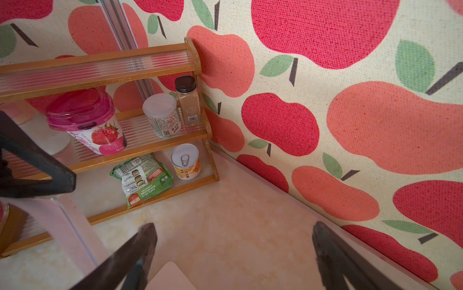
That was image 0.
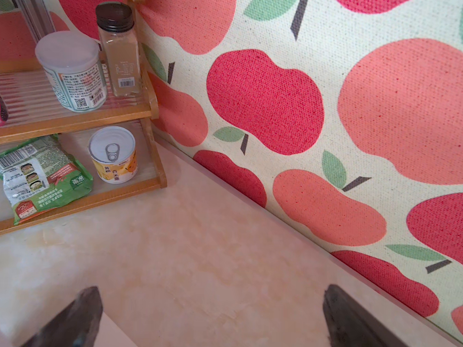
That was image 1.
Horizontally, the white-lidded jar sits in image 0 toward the left.
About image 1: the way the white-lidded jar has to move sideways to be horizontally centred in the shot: right.
